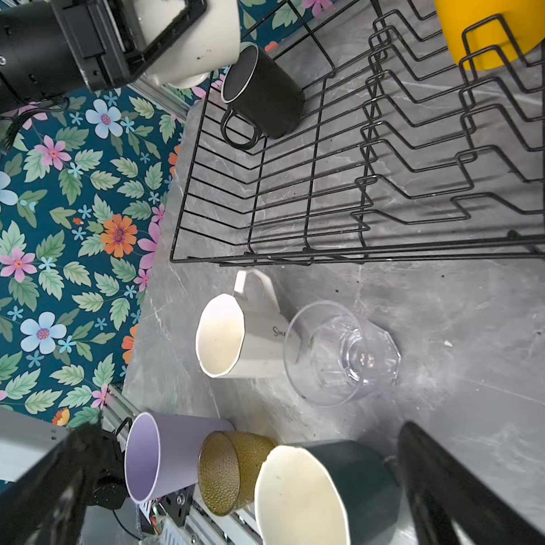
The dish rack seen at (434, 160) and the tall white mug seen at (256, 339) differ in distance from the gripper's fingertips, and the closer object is the tall white mug.
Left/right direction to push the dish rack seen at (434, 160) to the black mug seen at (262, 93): left.
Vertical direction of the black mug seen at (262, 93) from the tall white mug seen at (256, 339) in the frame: up
